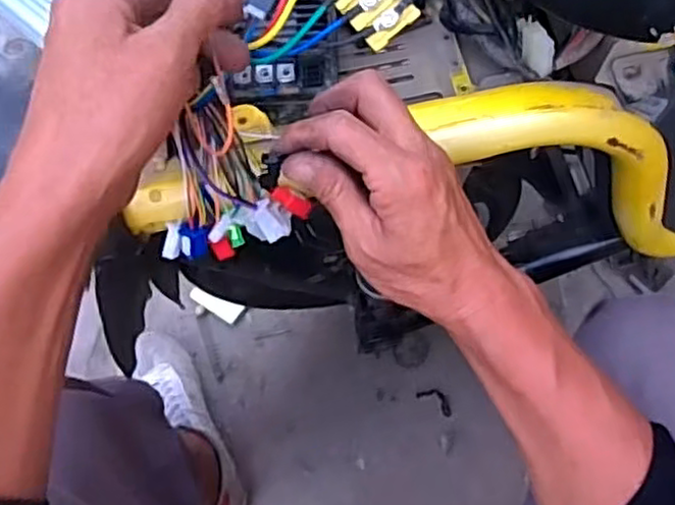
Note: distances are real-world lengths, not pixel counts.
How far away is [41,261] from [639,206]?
44.7cm

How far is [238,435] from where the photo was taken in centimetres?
97.2

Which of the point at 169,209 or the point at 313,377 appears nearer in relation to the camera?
the point at 169,209

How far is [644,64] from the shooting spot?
45.3cm

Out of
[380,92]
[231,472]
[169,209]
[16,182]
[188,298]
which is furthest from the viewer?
[188,298]

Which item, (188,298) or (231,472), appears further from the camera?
(188,298)

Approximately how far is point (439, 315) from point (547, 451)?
0.302 feet

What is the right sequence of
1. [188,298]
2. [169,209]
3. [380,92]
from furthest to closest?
1. [188,298]
2. [169,209]
3. [380,92]

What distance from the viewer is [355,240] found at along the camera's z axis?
383mm

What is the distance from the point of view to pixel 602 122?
443 millimetres

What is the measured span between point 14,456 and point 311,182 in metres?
0.18

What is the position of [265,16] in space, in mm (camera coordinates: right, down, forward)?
(-41, -137, 403)

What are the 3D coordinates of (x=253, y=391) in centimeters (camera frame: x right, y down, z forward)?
(-10.3, 17.6, 99.4)

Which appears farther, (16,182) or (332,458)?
(332,458)

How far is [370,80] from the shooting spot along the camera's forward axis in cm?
38.0

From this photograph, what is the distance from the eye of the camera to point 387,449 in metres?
0.94

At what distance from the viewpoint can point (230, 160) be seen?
42.1 cm

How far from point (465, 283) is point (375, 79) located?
12.1 cm

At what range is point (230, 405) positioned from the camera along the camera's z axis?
985mm

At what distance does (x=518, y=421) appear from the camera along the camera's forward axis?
393 mm

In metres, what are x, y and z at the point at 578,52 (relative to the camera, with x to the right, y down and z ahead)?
(0.170, -0.141, 0.467)

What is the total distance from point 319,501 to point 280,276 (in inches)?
12.01

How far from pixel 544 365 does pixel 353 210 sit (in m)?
0.13
